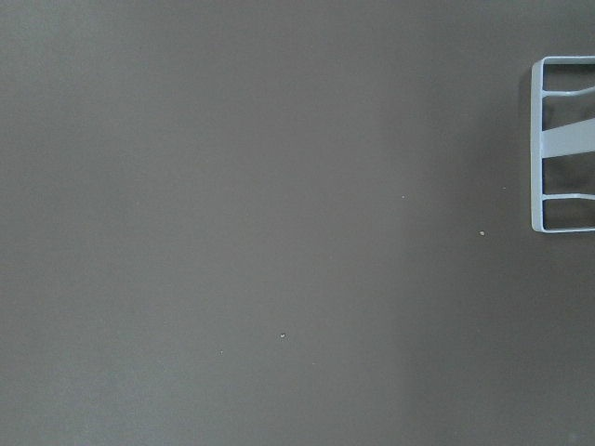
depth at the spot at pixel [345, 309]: 34.4cm
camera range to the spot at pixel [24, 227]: 34.2cm
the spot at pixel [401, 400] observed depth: 34.9cm
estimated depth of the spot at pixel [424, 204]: 33.8cm
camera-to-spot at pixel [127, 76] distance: 33.3cm
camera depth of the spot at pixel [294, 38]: 33.0cm
